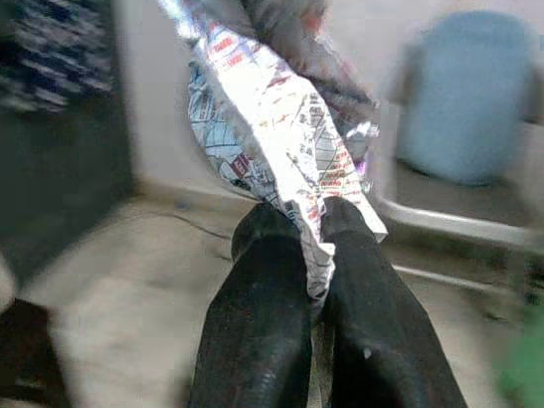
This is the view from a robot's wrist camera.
What's the z-distance of the surface at (x=494, y=221) from the camera?
About 93.5 cm.
how far away is the surface at (x=485, y=220) from the camera in this shot
About 93.7 cm.
Which is nearest the camera out of the surface at (x=335, y=314) and the surface at (x=299, y=111)?
The surface at (x=335, y=314).
how much deeper in the frame is the surface at (x=345, y=163) than the surface at (x=318, y=256)
About 3.6 cm.
Estimate the camera's range to the surface at (x=318, y=321).
About 6.6 cm.
